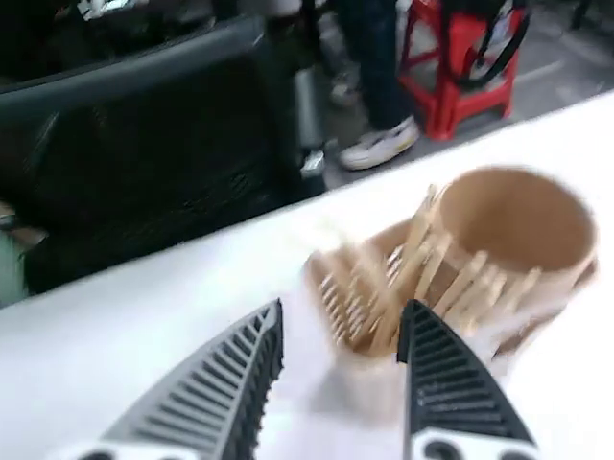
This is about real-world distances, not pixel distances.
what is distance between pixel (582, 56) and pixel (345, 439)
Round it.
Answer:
I'd say 1.98 meters.
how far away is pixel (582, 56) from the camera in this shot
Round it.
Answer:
Around 1.73 meters.
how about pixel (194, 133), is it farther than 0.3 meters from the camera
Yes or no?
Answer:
yes
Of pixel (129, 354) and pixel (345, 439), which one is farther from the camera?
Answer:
Looks like pixel (129, 354).
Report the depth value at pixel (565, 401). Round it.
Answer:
Around 0.31 meters.
